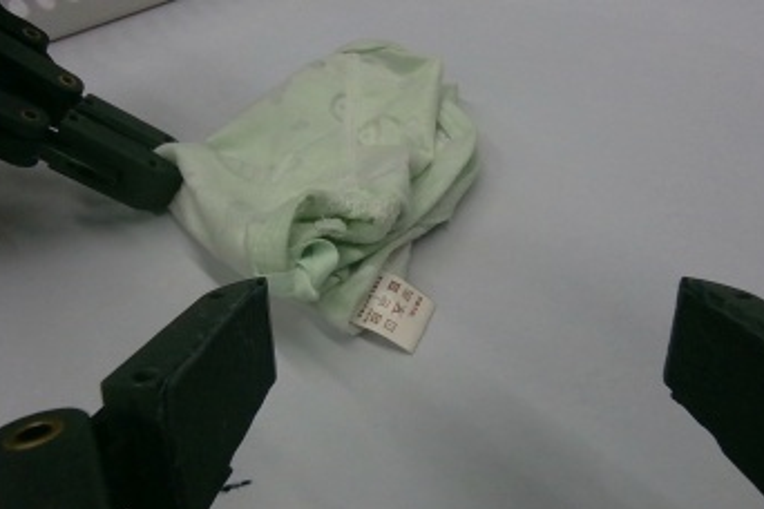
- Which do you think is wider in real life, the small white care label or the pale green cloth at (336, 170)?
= pale green cloth
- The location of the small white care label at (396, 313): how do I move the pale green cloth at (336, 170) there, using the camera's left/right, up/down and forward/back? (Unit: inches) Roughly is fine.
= 1 right; 2 down; 1 back
